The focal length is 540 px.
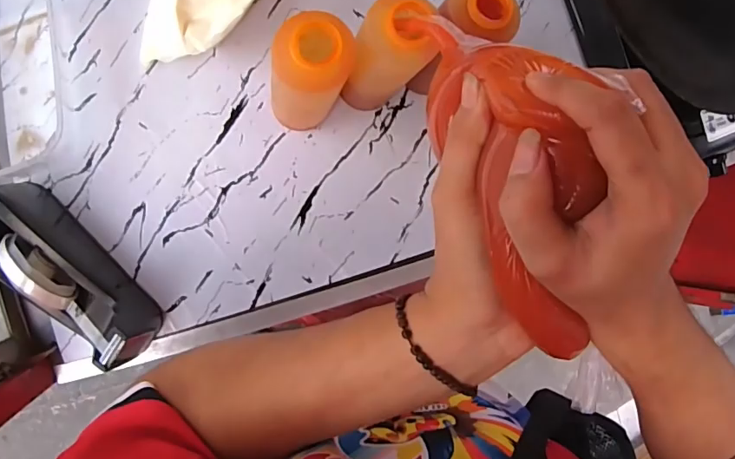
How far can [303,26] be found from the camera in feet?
1.101

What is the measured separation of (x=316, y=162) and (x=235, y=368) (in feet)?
0.865

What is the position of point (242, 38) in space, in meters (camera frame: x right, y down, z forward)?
(-0.132, -0.191, 0.509)

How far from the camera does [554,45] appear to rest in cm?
57.6

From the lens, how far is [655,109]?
0.631 ft

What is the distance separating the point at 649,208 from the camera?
181mm

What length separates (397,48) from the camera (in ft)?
1.172

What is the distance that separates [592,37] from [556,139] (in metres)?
0.417

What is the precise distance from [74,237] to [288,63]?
0.303 m

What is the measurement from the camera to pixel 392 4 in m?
0.350

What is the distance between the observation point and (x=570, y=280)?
21.0cm

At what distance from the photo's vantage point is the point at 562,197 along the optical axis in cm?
21.0

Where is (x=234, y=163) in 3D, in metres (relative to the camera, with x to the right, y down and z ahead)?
(-0.132, -0.063, 0.509)

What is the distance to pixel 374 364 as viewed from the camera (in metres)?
0.273

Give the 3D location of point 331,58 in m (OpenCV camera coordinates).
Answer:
(-0.026, -0.113, 0.343)
